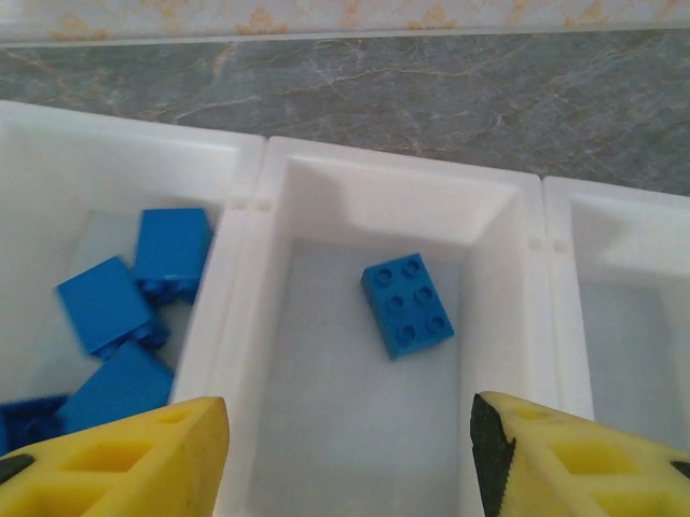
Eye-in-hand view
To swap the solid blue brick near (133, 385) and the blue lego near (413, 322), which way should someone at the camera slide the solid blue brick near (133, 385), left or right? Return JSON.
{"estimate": "right"}
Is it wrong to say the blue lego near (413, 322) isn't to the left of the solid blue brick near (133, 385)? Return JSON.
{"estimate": "no"}
